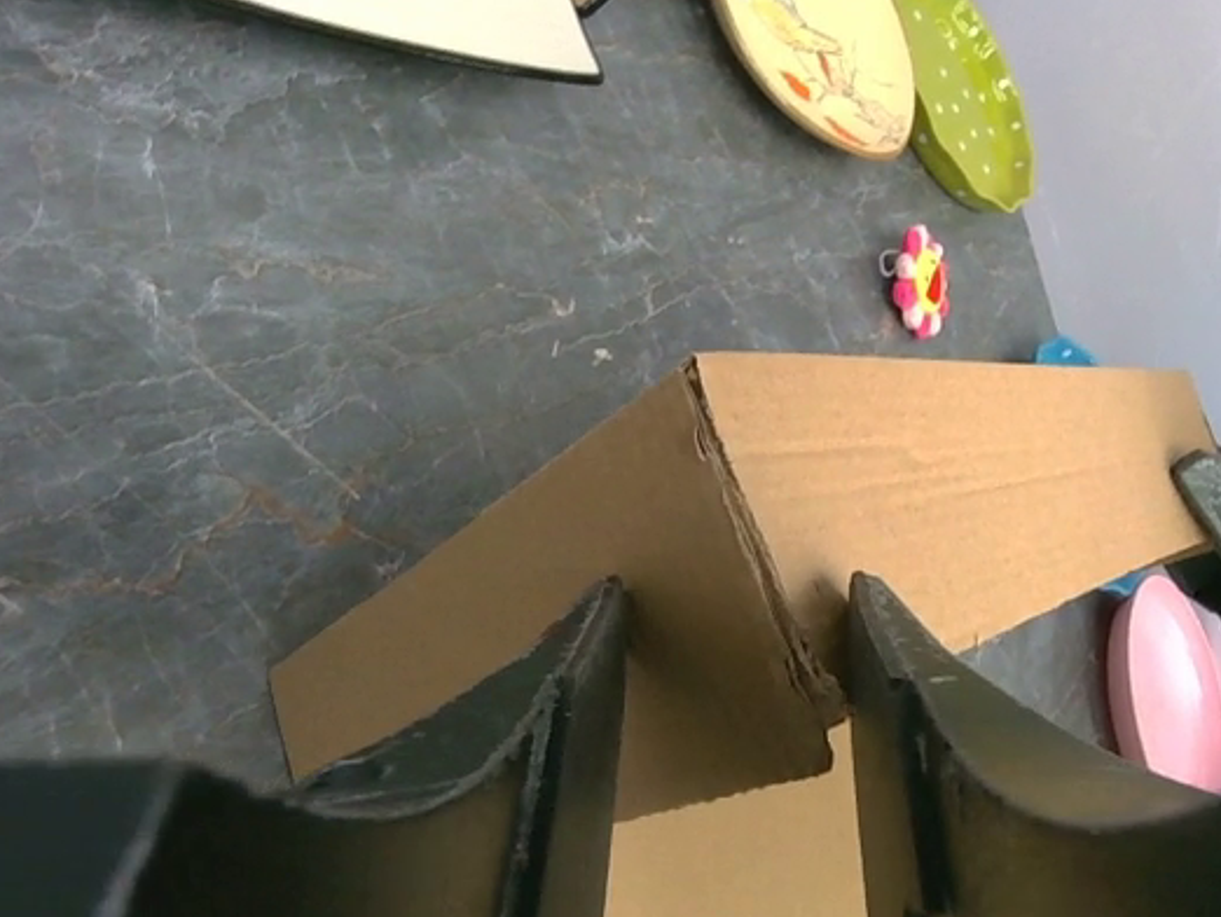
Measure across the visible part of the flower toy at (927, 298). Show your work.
Physical size ~ 6.3 cm
Endpoints: (904, 239), (940, 331)
Size in the image = sqrt((940 - 904)**2 + (331 - 239)**2) = 99 px
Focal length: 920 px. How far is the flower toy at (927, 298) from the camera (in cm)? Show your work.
Distance = focal length * physical size / size in the image = 920 * 6.3 / 99 = 58.5 cm
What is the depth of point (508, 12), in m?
0.328
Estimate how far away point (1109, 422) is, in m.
0.260
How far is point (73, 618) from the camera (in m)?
0.221
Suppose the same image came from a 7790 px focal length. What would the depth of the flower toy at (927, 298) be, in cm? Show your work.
Distance = focal length * physical size / size in the image = 7790 * 6.3 / 99 = 495.7 cm
